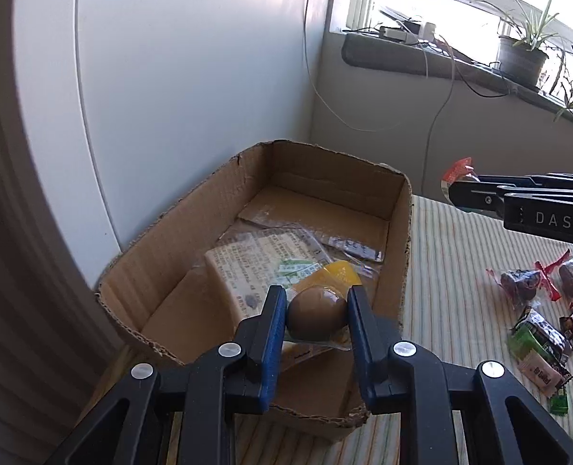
the open brown cardboard box seen at x=170, y=254 distance from viewpoint - 8.5 inches.
point x=317, y=86 distance from viewpoint - 25.0 inches.
point x=181, y=390 distance from viewpoint - 2.7 inches.
the yellow-wrapped egg seen at x=317, y=313 distance from viewpoint - 4.5 inches.
point x=307, y=449 distance from viewpoint - 5.6 inches.
point x=358, y=17 distance from viewpoint - 40.3 inches.
